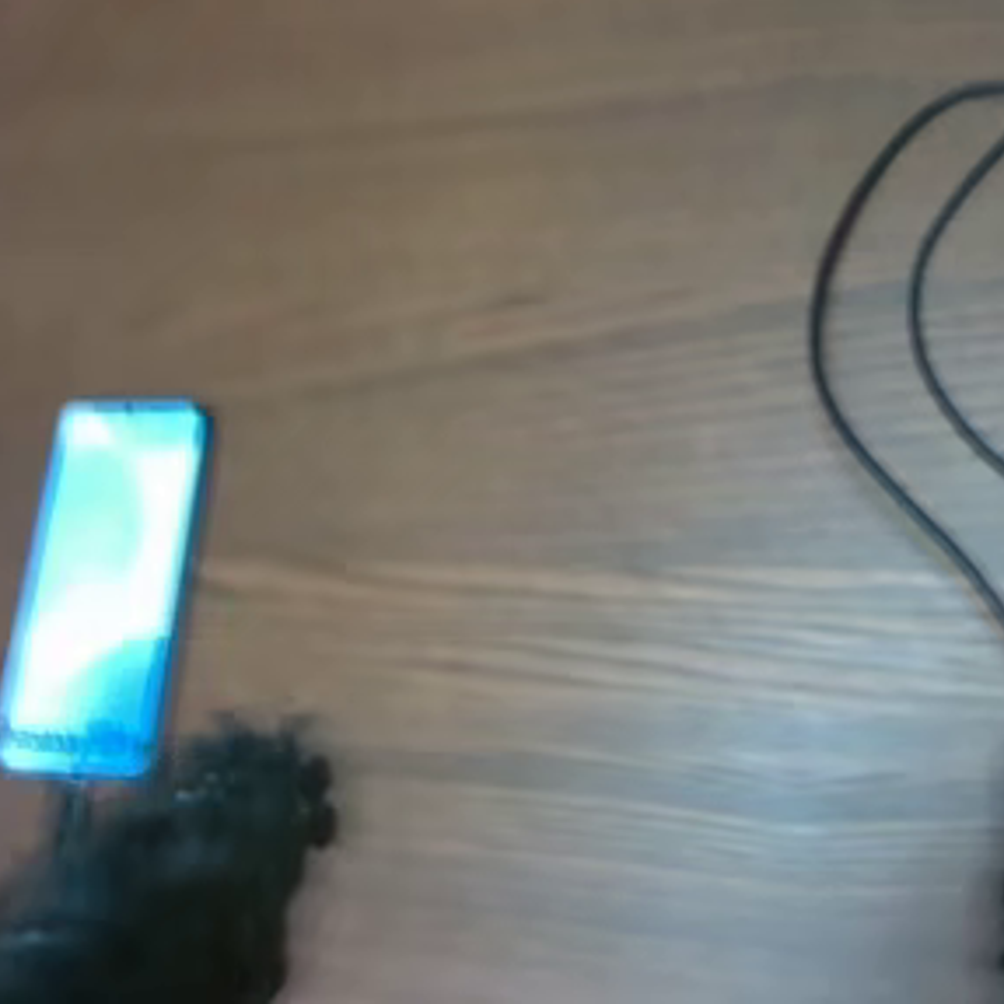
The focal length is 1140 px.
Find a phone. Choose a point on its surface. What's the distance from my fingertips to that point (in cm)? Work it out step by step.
Where the fingertips would meet: pixel (670, 786), depth ≈ 9.5 cm
Phone: pixel (110, 550), depth ≈ 49.1 cm
Ahead = object depth - fingertip depth = 49.1 - 9.5 = 39.6 cm
Right of the fingertips ≈ -24.4 cm
Down from the fingertips ≈ 4.4 cm
Straight-line distance = √(ahead² + right² + down²) = √(39.6² + (-24.4)² + 4.4²) = 46.7 cm
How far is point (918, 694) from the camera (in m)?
0.414
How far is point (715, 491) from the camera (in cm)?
45.4
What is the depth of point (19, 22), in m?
0.621
